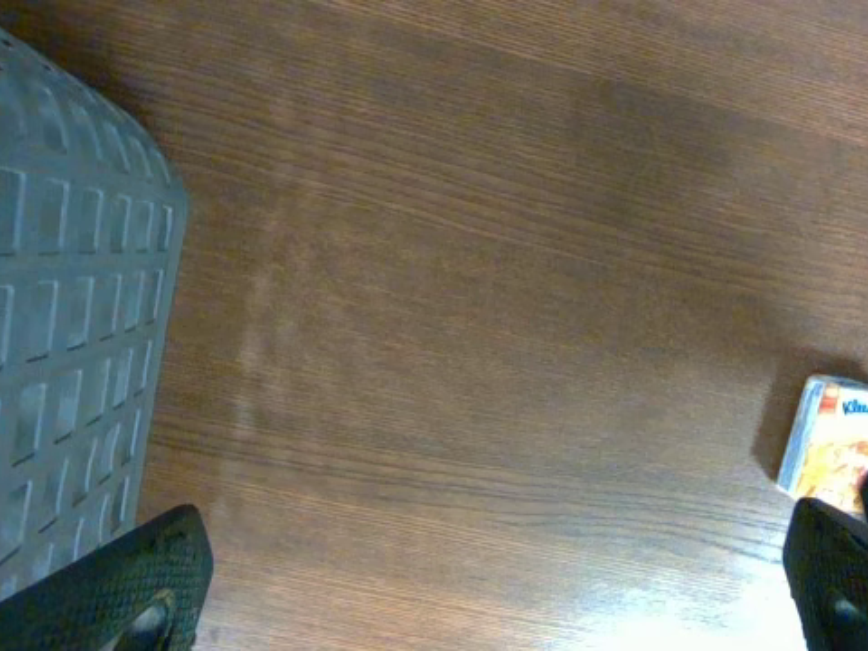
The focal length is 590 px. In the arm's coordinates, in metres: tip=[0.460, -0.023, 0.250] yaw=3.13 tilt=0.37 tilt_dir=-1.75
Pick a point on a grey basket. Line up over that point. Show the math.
Grey basket: pixel (53, 188)
Spot straight below the gripper: (471, 344)
Error right in the image ≈ -0.147 m
Error up in the image ≈ 0.070 m
Image right, in the arm's axes = (cos(yaw), sin(yaw)) = (cos(3.13), sin(3.13)) = (-1.000, 0.012)
Image up, in the arm's axes = (-sin(yaw), cos(yaw)) = (-0.012, -1.000)
Move = error right * image right + error up * image up = -0.147 * (-1.000, 0.012) + 0.070 * (-0.012, -1.000) = (0.146, -0.072) m
Target = tip + move = (0.460, -0.023) + (0.146, -0.072) = (0.606, -0.095) m
Distance to move = sqrt(0.146^2 + (-0.072)^2) = 0.163 m
Lined up before the move (within 0.02 m)? 0.163 >= 0.02, so no
